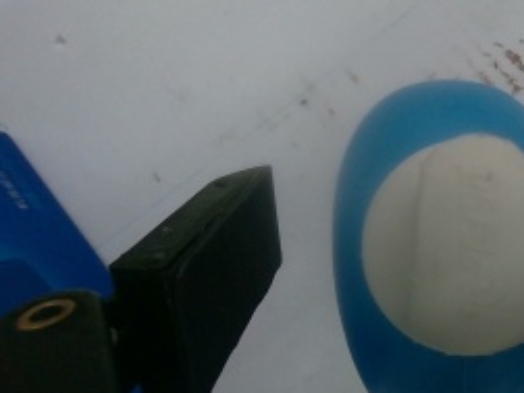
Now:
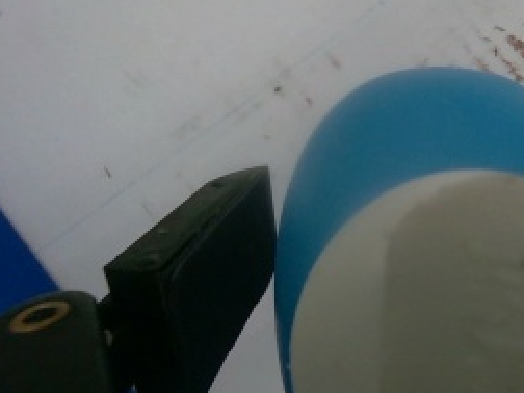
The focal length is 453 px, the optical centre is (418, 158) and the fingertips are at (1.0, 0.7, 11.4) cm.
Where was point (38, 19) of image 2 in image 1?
[96, 46]
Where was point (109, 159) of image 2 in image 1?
[157, 165]
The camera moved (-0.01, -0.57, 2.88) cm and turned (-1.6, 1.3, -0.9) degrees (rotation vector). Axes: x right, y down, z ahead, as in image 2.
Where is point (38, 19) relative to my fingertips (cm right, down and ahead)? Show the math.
Match in image 1: (96, 46)
Lens distortion: small
Corrected for the turn = (96, 46) rotated by (1.6, -1.3, 0.9) degrees = (80, 25)
Parallax in x = 80 - 38 = 42 px
Pixels from centre = 80 - 418 = -338 px
Depth = (focal length * move right - pixels from centre * move ahead) / parallax = (453 * (-0.01) - (-338) * 2.88) / 42 = (-4.53 - (-973.44)) / 42 = 968.91 / 42 = 23.1 cm
Right of the camera ≈ -19.6 cm
Down from the camera ≈ -7.1 cm
From the fingertips = (right, down, depth) - fingertips = (-19.6, -7.1, 23.1) - (1.0, 0.7, 11.4) = (-20.6, -7.8, 11.7) cm
Would the fingertips close on that exact spot? no
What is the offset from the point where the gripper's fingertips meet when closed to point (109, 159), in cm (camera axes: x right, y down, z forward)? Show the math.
Match in image 1: (157, 165)
Lens distortion: small
Corrected for the turn = (157, 165) rotated by (1.6, -1.3, 0.9) degrees = (143, 148)
Parallax in x = 143 - 109 = 34 px
Pixels from centre = 143 - 418 = -275 px
Depth = (focal length * move right - pixels from centre * move ahead) / parallax = (453 * (-0.01) - (-275) * 2.88) / 34 = (-4.53 - (-792)) / 34 = 787.47 / 34 = 23.2 cm
Right of the camera ≈ -16.0 cm
Down from the camera ≈ 0.0 cm
From the fingertips = (right, down, depth) - fingertips = (-16.0, 0.0, 23.2) - (1.0, 0.7, 11.4) = (-17.0, -0.7, 11.8) cm
Would the fingertips close on that exact spot? no
